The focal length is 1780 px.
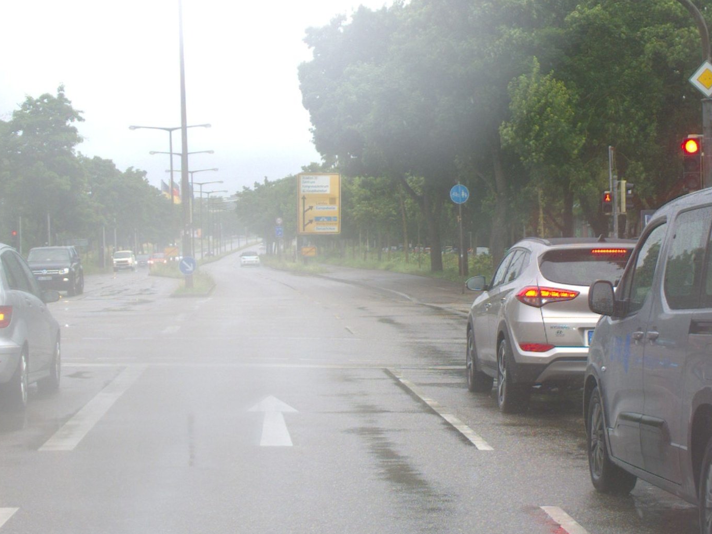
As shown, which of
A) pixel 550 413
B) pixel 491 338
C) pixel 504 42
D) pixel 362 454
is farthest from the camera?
pixel 504 42

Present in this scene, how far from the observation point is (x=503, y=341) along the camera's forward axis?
52.4 feet

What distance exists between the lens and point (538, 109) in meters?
55.9

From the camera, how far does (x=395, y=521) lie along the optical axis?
9.99 metres

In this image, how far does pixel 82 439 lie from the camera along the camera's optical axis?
14.0 metres

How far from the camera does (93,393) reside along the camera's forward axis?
18493 mm

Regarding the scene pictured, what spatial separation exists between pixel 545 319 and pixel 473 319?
639mm

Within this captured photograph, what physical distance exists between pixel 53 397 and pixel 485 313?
3.99 meters

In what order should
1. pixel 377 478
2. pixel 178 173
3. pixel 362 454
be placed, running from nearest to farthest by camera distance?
1. pixel 377 478
2. pixel 362 454
3. pixel 178 173

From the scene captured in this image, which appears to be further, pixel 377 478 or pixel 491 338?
pixel 491 338

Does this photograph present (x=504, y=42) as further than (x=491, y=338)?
Yes

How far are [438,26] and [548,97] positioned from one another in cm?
1271

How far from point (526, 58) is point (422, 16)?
1197 cm

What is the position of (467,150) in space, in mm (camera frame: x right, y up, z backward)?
(4636, 4820, -74075)

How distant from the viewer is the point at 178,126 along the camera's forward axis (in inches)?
2257

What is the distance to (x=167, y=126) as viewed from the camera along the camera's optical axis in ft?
188

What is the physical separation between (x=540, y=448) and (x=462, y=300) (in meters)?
2.62

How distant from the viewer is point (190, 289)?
55.9 metres

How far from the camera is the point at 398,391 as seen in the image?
1900cm

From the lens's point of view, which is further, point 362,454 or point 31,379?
point 31,379

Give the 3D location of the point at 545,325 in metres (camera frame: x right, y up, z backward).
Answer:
(1.69, -0.51, -15.85)

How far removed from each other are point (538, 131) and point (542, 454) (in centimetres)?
4366

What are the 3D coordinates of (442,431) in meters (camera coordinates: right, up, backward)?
(0.70, -1.32, -14.43)
